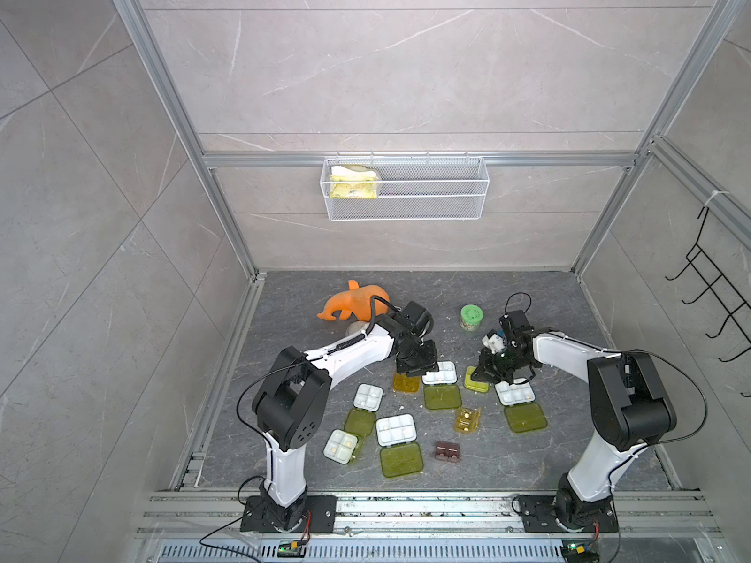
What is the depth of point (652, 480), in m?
0.801
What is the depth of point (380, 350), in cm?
63.3
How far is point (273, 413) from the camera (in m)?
0.507
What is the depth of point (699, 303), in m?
0.786
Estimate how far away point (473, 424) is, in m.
0.876
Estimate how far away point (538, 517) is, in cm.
74.1
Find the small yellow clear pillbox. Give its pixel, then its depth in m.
(467, 418), 0.884 m
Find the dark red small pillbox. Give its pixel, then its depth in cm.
(446, 450), 83.7 cm
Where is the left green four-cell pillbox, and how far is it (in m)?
(366, 400), 0.911 m
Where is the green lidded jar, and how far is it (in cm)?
(471, 316), 104.3 cm
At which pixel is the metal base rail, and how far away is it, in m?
(476, 528), 0.745 m
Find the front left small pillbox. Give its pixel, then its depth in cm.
(340, 445), 83.3 cm
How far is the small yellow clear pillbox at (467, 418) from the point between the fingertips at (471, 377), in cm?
11.0
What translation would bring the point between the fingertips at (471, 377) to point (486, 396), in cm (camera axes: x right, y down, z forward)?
4.2, 5.0, -0.5
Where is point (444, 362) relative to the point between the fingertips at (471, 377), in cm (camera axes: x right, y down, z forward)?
-6.8, -3.2, 4.3
